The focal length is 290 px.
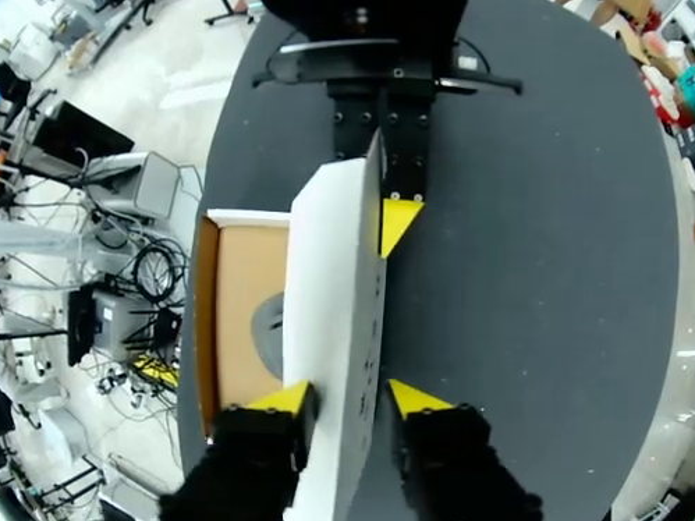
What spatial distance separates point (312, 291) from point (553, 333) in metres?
0.274

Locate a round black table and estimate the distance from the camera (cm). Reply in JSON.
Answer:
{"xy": [535, 259], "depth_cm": 25.7}

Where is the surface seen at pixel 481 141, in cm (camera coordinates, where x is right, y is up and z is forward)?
(14.3, 12.9, 27.2)

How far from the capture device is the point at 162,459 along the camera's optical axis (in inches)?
41.51

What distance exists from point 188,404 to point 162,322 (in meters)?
0.881

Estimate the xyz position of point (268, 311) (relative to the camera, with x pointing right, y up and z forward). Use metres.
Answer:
(-0.075, -0.048, 0.265)

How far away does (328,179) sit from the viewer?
0.117m

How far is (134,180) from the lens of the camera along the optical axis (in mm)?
802

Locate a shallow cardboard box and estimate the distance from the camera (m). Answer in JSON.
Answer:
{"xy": [230, 245], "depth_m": 0.278}

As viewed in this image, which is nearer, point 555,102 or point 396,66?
point 396,66

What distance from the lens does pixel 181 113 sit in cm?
116.8

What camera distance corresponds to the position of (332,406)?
0.121 metres

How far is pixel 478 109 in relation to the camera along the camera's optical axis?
0.275 m

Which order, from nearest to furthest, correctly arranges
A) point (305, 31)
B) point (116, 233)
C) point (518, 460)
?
point (305, 31) < point (518, 460) < point (116, 233)

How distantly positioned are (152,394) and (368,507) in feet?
4.292

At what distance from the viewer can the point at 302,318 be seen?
0.410 feet

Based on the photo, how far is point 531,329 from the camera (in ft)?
0.824

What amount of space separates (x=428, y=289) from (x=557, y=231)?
0.164 m

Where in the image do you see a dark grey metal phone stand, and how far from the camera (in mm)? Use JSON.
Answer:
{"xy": [268, 318], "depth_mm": 263}

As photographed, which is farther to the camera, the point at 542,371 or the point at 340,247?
the point at 542,371
